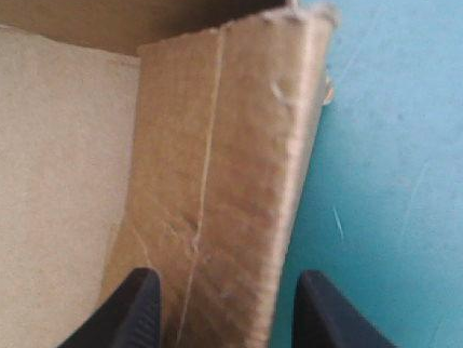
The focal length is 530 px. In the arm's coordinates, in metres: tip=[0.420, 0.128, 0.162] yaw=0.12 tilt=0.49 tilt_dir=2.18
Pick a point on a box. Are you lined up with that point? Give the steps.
Box: pixel (97, 99)
Spot straight below the gripper: (272, 269)
Offset right in the image: about -0.069 m
Offset up in the image: about 0.064 m
Image right, in the arm's axes = (cos(yaw), sin(yaw)) = (cos(0.12), sin(0.12)) = (0.993, 0.120)
Image up, in the arm's axes = (-sin(yaw), cos(yaw)) = (-0.120, 0.993)
Move = offset right * image right + offset up * image up = -0.069 * (0.993, 0.120) + 0.064 * (-0.120, 0.993) = (-0.076, 0.055) m
Goal = tip + move = (0.420, 0.128) + (-0.076, 0.055) = (0.344, 0.183) m
Length of the move = sqrt((-0.076)^2 + 0.055^2) = 0.094 m
Lined up (within 0.02 m)? 0.094 >= 0.02, so no
